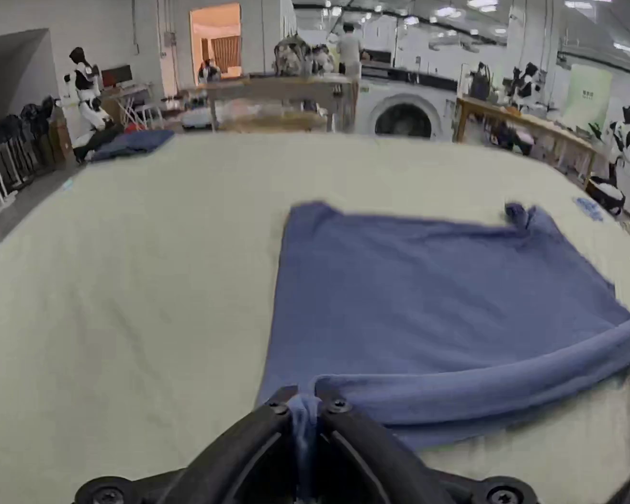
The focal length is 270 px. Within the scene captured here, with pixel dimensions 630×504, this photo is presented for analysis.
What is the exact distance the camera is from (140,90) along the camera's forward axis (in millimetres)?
3745

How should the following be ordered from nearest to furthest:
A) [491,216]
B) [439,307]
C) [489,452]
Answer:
1. [489,452]
2. [439,307]
3. [491,216]

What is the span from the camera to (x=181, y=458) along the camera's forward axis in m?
0.17

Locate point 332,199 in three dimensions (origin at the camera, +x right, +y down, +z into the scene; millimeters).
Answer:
(34, -100, 515)

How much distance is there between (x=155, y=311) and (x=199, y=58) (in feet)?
22.39

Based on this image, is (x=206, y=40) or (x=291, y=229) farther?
(x=206, y=40)

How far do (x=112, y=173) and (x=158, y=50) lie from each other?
5.77 meters

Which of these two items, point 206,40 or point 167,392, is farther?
point 206,40

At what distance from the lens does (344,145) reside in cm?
81.1

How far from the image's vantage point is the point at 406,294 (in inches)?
13.22

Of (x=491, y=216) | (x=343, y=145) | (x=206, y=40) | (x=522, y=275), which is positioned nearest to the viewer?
(x=522, y=275)

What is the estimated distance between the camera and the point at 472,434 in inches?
7.52

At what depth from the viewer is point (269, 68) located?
5.14 meters

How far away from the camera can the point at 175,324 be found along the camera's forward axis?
27.2 centimetres

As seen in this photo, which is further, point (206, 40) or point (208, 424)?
point (206, 40)

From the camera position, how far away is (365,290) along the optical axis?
13.22 inches

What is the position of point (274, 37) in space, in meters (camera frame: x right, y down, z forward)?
(-0.804, -4.696, 4.725)

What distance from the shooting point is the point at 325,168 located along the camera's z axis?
647 mm

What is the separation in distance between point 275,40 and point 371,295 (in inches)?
256.41

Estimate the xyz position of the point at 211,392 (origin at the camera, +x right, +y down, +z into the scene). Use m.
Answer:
(-0.095, 0.130, 0.218)

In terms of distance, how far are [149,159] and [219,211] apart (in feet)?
1.48

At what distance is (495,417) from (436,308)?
0.509 ft

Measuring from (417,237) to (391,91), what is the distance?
49.32 inches
